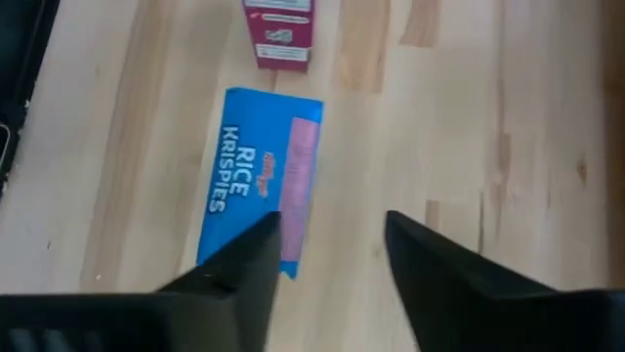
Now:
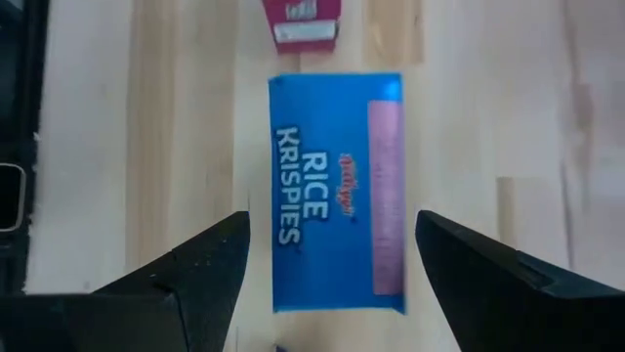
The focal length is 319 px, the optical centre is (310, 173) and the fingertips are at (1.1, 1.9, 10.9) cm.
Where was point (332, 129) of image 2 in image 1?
[263, 133]
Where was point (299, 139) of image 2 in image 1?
[238, 136]
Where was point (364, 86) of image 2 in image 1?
[294, 107]
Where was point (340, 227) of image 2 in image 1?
[254, 204]
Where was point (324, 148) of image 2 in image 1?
[255, 145]
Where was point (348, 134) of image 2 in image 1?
[274, 138]
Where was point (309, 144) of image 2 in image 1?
[244, 140]
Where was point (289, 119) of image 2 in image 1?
[235, 120]
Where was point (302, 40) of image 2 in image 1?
[279, 59]
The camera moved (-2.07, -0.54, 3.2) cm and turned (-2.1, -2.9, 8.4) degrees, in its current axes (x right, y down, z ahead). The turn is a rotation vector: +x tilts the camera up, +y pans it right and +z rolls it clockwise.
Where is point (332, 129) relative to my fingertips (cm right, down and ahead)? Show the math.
In image 1: (263, 133)
Lens distortion: small
Corrected for the turn = (263, 133) rotated by (2.1, 2.9, -8.4) degrees = (273, 128)
Disparity in x = 273 - 332 = -59 px
Pixels from centre = 273 - 310 = -37 px
Depth = (focal length * move right - pixels from centre * move ahead) / disparity = (319 * (-2.07) - (-37) * 3.2) / (-59) = (-660.33 - (-118.4)) / (-59) = -541.93 / (-59) = 9.2 cm
Right of the camera = (x - centre x) * depth / focal length = (332 - 310) * 9.2 / 319 = 0.6 cm
Down from the camera = (y - centre y) * depth / focal length = (129 - 173) * 9.2 / 319 = -1.3 cm
From the fingertips = (right, down, depth) - fingertips = (0.6, -1.3, 9.2) - (1.1, 1.9, 10.9) = (-0.5, -3.2, -1.7) cm
Between the fingers? no
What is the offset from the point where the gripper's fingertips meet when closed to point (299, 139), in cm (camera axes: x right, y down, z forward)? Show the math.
In image 1: (238, 136)
Lens distortion: small
Corrected for the turn = (238, 136) rotated by (2.1, 2.9, -8.4) degrees = (249, 134)
Disparity in x = 249 - 299 = -50 px
Pixels from centre = 249 - 310 = -61 px
Depth = (focal length * move right - pixels from centre * move ahead) / disparity = (319 * (-2.07) - (-61) * 3.2) / (-50) = (-660.33 - (-195.2)) / (-50) = -465.13 / (-50) = 9.3 cm
Right of the camera = (x - centre x) * depth / focal length = (299 - 310) * 9.3 / 319 = -0.3 cm
Down from the camera = (y - centre y) * depth / focal length = (139 - 173) * 9.3 / 319 = -1.0 cm
From the fingertips = (right, down, depth) - fingertips = (-0.3, -1.0, 9.3) - (1.1, 1.9, 10.9) = (-1.4, -2.9, -1.6) cm
Between the fingers? no
